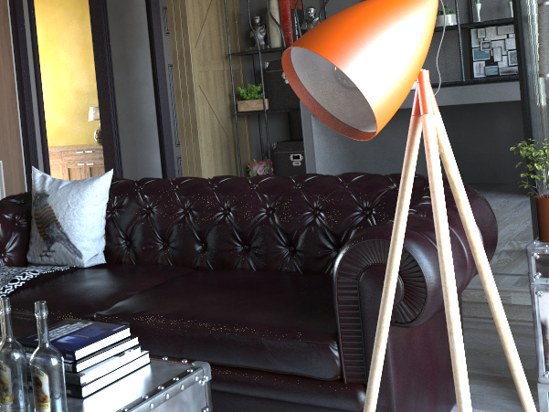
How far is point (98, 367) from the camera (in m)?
2.33
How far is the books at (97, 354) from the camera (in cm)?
235.1
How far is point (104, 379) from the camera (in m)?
2.33
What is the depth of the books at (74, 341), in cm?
235.1
